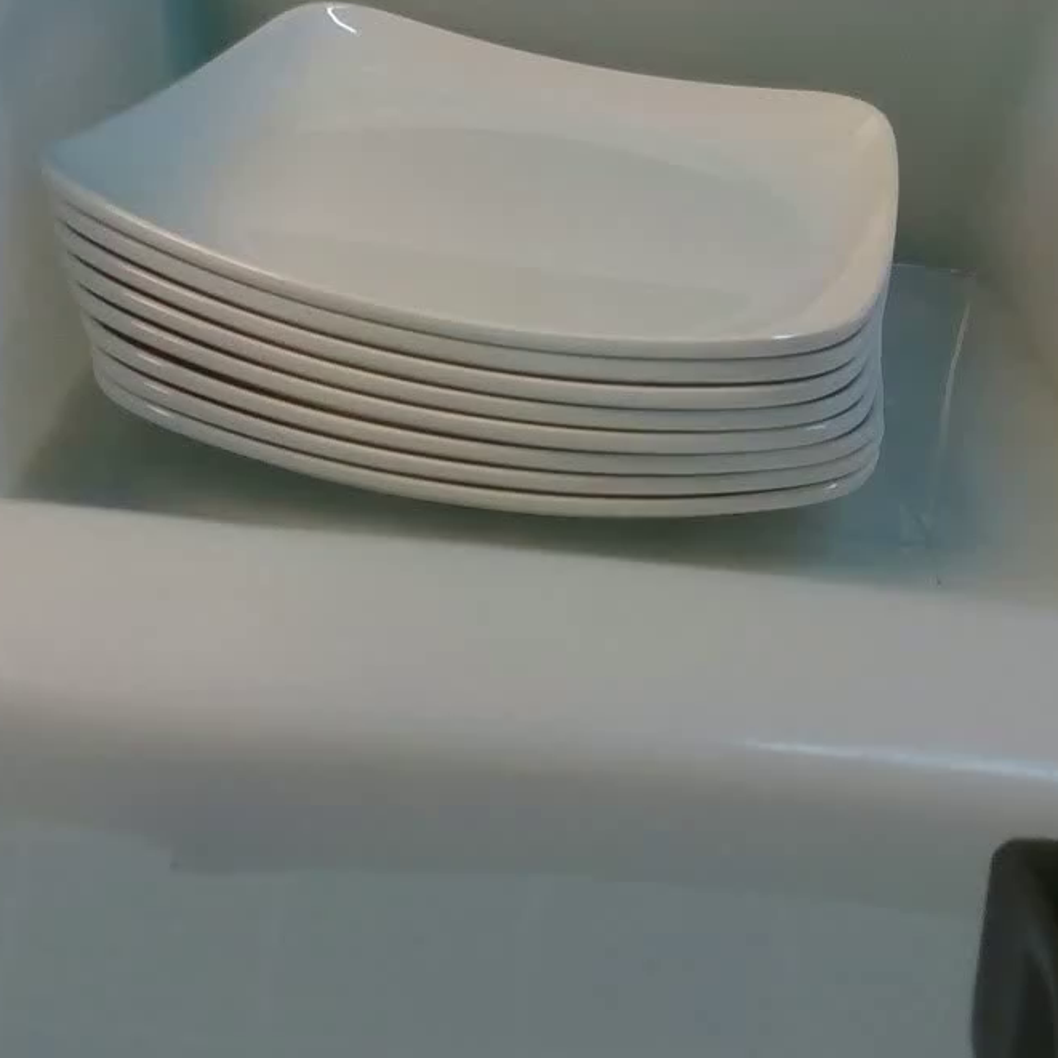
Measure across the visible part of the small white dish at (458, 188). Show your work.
Real size ~ 22.6 cm
Edge pixels: (113, 117), (889, 261)
Size in the image = sqrt((889 - 113)**2 + (261 - 117)**2) = 789 px
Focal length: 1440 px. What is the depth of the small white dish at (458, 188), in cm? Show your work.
Distance = focal length * real size / size in the image = 1440 * 22.6 / 789 = 41.2 cm
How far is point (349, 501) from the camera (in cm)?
41.3
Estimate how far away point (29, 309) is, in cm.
41.2
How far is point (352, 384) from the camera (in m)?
0.37
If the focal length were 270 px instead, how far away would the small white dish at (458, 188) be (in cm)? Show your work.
Distance = focal length * real size / size in the image = 270 * 22.6 / 789 = 7.7 cm
